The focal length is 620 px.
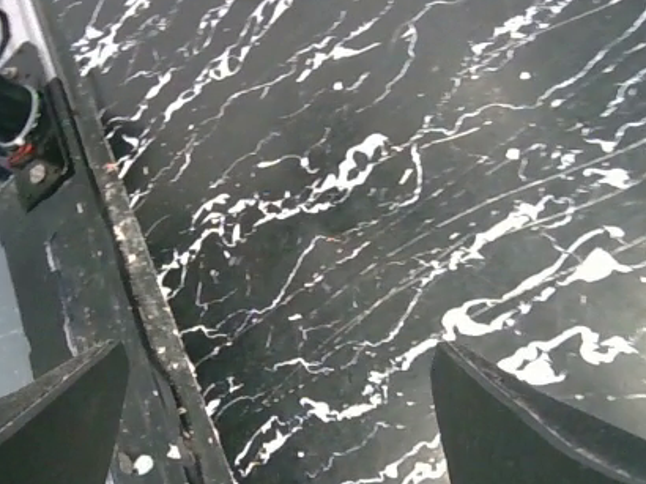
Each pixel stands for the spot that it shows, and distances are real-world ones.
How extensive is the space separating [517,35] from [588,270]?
0.495 feet

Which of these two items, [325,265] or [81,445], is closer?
[81,445]

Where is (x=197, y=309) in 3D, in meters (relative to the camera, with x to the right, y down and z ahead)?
(-0.092, 0.050, 0.445)

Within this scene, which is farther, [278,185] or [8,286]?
[8,286]

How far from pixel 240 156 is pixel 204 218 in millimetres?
54

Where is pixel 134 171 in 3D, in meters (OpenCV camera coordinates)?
(-0.160, -0.060, 0.520)

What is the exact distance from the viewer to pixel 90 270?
1.700ft

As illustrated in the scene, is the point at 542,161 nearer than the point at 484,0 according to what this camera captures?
Yes

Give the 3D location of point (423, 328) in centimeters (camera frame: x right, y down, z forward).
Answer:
(5.7, 5.0, 36.1)

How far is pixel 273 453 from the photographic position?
0.38 m

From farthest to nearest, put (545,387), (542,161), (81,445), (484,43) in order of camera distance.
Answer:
(484,43), (542,161), (545,387), (81,445)

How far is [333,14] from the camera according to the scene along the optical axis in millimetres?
459

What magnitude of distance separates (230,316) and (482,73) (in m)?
0.23

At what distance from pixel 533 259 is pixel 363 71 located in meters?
0.18

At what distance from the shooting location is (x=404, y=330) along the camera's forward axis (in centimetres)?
36.5

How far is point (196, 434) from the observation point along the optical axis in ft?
1.39

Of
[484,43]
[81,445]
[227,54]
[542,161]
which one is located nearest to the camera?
[81,445]

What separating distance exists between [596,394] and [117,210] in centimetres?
38.9

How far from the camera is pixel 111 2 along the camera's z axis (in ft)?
1.98

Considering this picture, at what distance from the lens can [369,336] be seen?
375 mm

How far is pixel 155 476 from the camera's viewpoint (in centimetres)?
42.6

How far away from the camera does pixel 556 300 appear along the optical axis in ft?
1.08

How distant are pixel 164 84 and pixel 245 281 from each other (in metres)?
0.21
